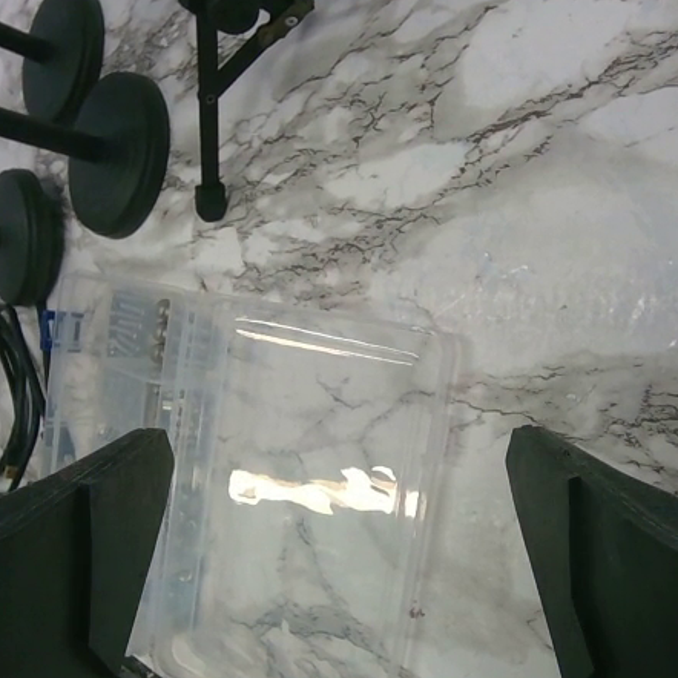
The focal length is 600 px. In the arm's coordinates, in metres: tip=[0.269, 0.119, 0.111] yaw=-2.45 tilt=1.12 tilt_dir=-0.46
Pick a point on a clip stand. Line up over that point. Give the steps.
Clip stand: at (115, 149)
Where the gripper would land: (517, 429)
Gap right in the image ~ -0.260 m
Gap up in the image ~ 0.180 m
Image right, in the arm's axes = (cos(yaw), sin(yaw)) = (cos(-2.45), sin(-2.45)) = (-0.770, -0.638)
Image up, in the arm's axes = (-sin(yaw), cos(yaw)) = (0.638, -0.770)
Move = gap right * image right + gap up * image up = -0.260 * (-0.770, -0.638) + 0.180 * (0.638, -0.770) = (0.315, 0.027) m
Goal = tip + move = (0.269, 0.119) + (0.315, 0.027) = (0.584, 0.146) m
Length of the move = sqrt(0.315**2 + 0.027**2) = 0.316 m
Lined up before the move (within 0.02 m)? 0.316 >= 0.02, so no
